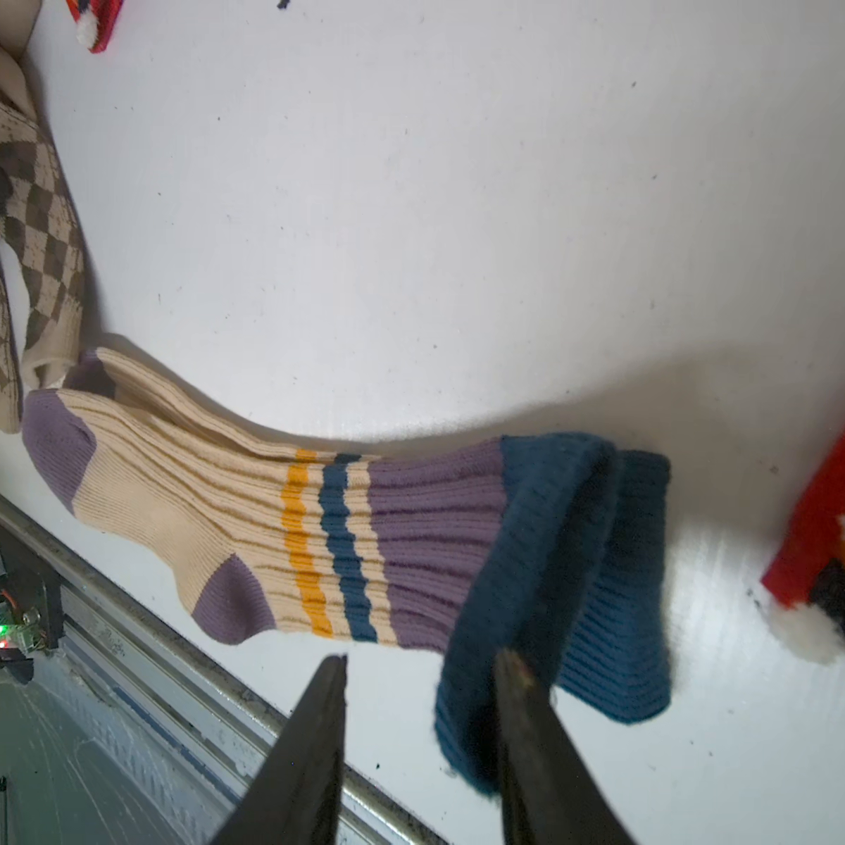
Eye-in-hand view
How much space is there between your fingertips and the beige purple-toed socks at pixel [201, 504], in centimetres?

16.1

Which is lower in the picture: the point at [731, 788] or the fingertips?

the point at [731, 788]

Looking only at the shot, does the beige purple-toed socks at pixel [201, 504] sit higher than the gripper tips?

yes

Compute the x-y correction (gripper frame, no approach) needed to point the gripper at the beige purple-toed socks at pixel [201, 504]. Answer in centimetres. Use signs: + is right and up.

(-9.7, -4.6)

